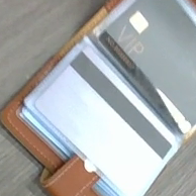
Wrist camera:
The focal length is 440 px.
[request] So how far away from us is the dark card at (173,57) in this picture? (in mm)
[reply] 286 millimeters
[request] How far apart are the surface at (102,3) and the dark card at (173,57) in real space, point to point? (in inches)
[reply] 2.3 inches
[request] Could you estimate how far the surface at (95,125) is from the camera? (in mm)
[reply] 264 millimeters
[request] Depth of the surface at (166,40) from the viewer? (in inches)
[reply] 11.2 inches
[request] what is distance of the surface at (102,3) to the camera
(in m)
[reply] 0.298 meters
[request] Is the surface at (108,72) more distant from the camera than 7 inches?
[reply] Yes
